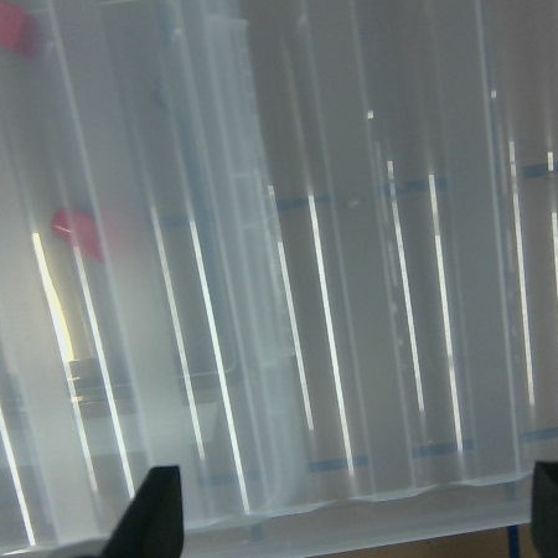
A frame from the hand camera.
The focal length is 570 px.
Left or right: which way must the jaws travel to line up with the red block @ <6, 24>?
The red block @ <6, 24>? left.

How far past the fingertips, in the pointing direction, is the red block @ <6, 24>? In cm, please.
14.1 cm in the pointing direction.

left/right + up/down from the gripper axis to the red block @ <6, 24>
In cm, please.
You'd move 16.5 cm left and 16.9 cm up.

